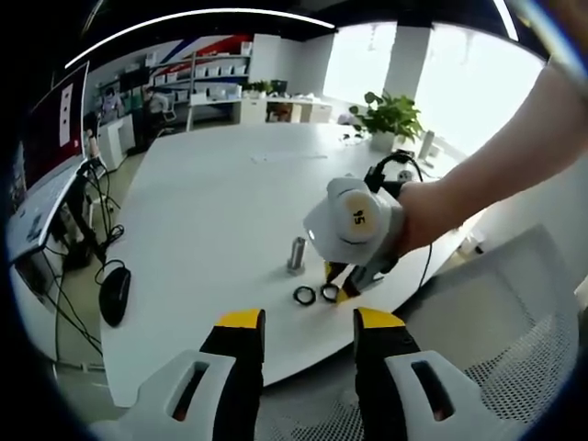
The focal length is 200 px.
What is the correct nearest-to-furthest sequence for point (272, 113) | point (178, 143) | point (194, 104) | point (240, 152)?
point (240, 152) < point (178, 143) < point (194, 104) < point (272, 113)

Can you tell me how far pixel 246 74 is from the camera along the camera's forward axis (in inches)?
137.16

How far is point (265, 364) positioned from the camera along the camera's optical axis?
0.194m

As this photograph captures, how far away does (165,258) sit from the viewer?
0.916 ft

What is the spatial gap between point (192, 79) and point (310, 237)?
505.3 cm

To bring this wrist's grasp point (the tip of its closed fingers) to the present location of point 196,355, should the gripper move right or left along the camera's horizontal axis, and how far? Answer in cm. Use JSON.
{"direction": "left", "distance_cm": 4.2}

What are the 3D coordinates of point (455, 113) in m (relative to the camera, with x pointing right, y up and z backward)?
(1.913, 1.425, -1.642)

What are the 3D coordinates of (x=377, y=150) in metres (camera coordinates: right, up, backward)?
(0.385, 0.404, -0.960)

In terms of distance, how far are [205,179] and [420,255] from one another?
58.7cm

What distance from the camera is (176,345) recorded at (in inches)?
7.07

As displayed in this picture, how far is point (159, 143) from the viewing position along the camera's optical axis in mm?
710

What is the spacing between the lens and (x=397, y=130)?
80.9 centimetres

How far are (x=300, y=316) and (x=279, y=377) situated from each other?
0.095 m

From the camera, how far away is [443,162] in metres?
1.224

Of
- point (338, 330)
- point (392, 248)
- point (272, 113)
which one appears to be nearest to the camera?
point (392, 248)

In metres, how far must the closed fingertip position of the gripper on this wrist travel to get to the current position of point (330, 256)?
0.053

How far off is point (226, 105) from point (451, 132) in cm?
454.4

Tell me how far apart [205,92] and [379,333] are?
5158mm

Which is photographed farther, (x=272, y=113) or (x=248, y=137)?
(x=272, y=113)

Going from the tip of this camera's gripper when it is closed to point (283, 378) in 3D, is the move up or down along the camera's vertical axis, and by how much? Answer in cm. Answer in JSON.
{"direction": "down", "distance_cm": 13.8}

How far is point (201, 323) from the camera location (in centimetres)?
21.5

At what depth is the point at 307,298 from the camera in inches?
11.00

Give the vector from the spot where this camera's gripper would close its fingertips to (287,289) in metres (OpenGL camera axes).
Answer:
(-0.027, -0.050, -0.161)

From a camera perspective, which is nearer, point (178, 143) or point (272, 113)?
point (178, 143)

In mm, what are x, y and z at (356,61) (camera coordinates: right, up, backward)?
(943, 3053, -2599)

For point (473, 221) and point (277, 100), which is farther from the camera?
point (277, 100)

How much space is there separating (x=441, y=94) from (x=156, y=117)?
4770 millimetres
